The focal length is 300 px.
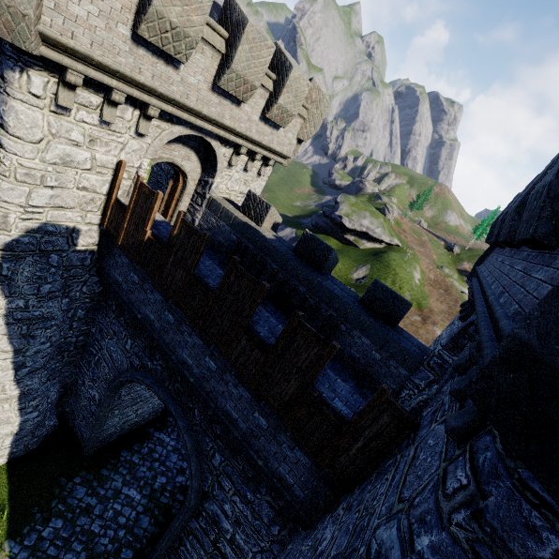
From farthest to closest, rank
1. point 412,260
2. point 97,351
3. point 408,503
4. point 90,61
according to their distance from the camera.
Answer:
point 412,260 → point 97,351 → point 90,61 → point 408,503

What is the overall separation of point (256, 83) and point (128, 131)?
4.18 metres

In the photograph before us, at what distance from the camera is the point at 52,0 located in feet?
18.1

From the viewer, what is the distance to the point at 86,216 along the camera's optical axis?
356 inches

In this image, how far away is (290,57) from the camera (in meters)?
10.6

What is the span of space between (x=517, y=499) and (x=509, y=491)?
0.06 meters

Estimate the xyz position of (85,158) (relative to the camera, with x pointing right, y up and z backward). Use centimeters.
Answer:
(-525, 330, -804)

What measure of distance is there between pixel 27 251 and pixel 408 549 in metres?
10.6

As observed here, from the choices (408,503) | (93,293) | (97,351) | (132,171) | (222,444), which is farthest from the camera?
(97,351)

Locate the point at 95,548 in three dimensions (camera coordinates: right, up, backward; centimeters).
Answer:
(-659, -960, -1083)

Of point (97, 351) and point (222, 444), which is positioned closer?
point (222, 444)

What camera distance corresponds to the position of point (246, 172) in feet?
42.7

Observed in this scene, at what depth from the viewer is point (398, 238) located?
183 feet

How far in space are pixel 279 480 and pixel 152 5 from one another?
10.8 meters

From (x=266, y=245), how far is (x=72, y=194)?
6.03 metres

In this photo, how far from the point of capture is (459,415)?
3.36 meters

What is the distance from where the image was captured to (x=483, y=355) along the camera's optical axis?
10.2 feet

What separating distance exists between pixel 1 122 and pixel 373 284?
1042cm

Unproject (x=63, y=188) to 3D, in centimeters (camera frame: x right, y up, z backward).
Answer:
(-590, 247, -810)

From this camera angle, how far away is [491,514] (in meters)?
2.41

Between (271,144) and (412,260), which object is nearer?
(271,144)

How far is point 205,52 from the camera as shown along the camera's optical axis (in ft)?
26.8

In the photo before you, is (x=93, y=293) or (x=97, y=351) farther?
(x=97, y=351)
